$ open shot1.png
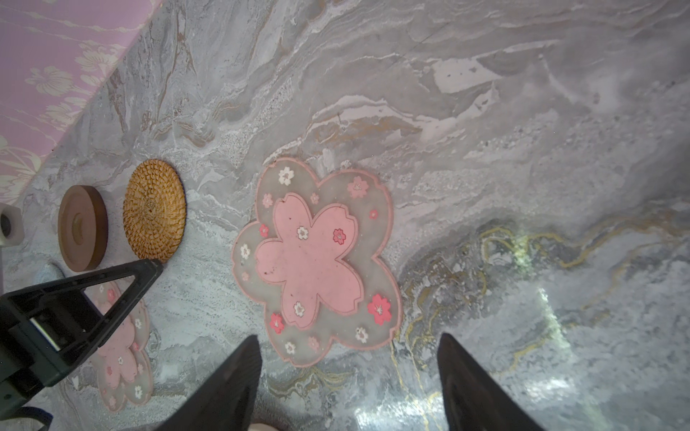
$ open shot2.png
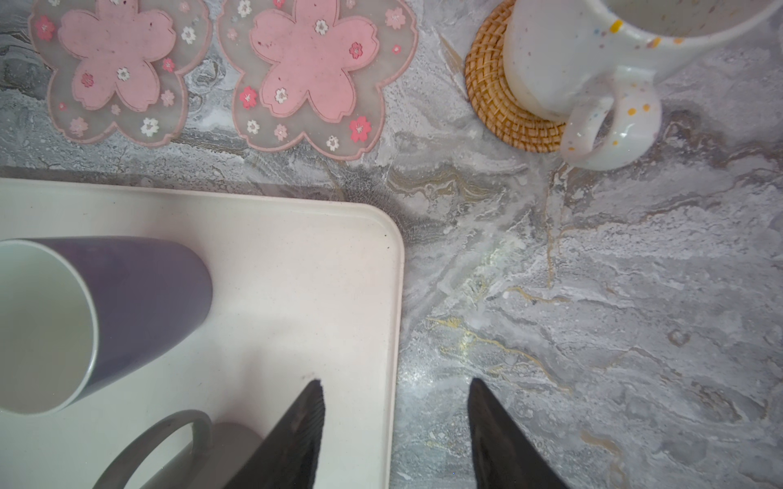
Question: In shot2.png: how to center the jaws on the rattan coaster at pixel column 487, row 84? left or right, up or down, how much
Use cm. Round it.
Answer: 7 centimetres to the right, 9 centimetres up

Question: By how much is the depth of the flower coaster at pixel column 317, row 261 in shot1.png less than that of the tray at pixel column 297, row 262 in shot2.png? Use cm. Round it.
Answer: 3 centimetres

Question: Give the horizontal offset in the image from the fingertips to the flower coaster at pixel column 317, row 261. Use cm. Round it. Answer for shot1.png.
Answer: 2 centimetres to the left

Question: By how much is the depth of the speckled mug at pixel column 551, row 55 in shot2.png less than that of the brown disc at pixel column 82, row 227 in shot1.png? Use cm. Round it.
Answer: 19 centimetres

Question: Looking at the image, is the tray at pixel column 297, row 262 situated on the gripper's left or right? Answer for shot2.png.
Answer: Left

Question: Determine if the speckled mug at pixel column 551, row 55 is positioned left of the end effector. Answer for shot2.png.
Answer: No

